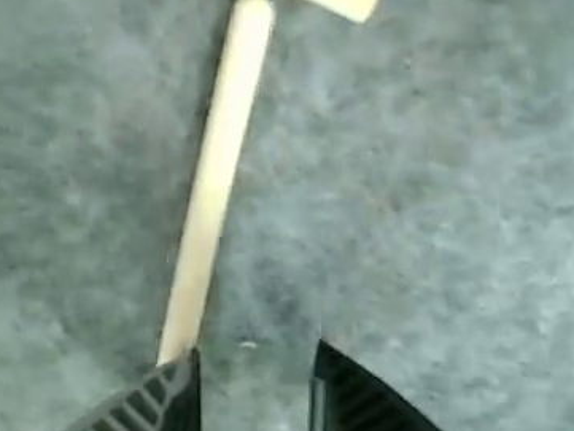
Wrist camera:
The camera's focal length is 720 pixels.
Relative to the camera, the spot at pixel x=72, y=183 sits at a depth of 13 cm.
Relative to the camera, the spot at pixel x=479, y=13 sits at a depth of 12 cm.
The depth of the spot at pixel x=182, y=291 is 13 cm.
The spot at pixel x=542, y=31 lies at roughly 12 cm from the camera.
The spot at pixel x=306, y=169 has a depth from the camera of 13 cm.
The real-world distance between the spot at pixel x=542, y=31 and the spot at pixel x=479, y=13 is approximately 1 cm.
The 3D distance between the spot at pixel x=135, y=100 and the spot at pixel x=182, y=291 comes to 3 cm.
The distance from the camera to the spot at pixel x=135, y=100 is 12 cm.
